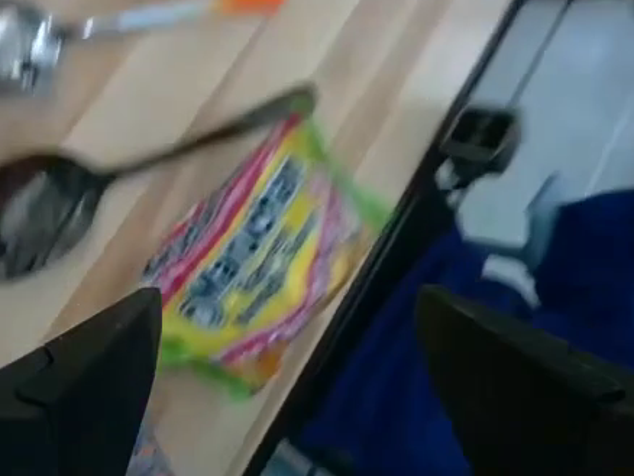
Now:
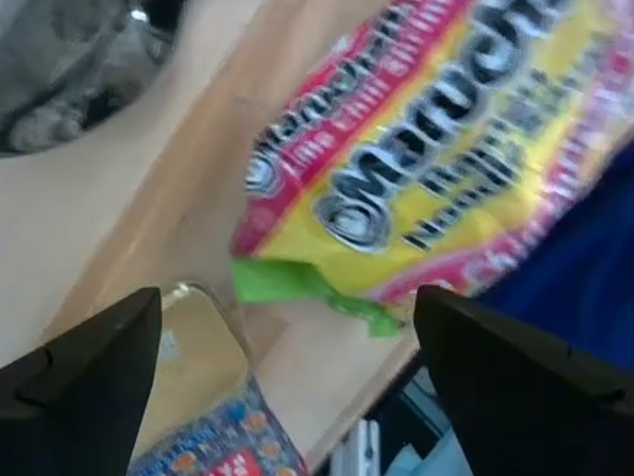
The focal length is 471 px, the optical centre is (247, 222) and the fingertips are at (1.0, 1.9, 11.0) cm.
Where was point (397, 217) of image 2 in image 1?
[228, 307]
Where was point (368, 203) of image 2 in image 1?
[210, 300]
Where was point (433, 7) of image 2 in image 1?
[233, 196]
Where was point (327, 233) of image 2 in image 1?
[190, 320]
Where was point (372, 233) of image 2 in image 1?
[215, 318]
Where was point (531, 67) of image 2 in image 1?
[284, 224]
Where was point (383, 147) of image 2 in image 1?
[214, 269]
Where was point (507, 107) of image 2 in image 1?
[271, 246]
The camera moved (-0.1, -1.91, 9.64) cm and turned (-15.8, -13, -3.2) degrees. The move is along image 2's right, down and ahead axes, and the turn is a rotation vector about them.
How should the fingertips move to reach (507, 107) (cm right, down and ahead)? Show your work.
In image 1: (271, 246)
Lens distortion: small
Corrected for the turn = (271, 246) rotated by (15.8, 13, 3.2) degrees = (386, 117)
Parallax in x = 386 - 507 = -121 px
Pixels from centre = 386 - 247 = 139 px
Depth = (focal length × move right - pixels from centre × move ahead) / parallax = (471 × (-0.1) - 139 × 9.64) / (-121) = (-47.1 - 1339.96) / (-121) = -1387.06 / (-121) = 11.5 cm
Right of the camera = (x - centre x) × depth / focal length = (507 - 247) × 11.5 / 471 = 6.3 cm
Down from the camera = (y - centre y) × depth / focal length = (107 - 222) × 11.5 / 471 = -2.8 cm
From the fingertips = (right, down, depth) - fingertips = (6.3, -2.8, 11.5) - (1.0, 1.9, 11.0) = (5.3, -4.7, 0.5) cm
Would closing now pinch that exact spot? no
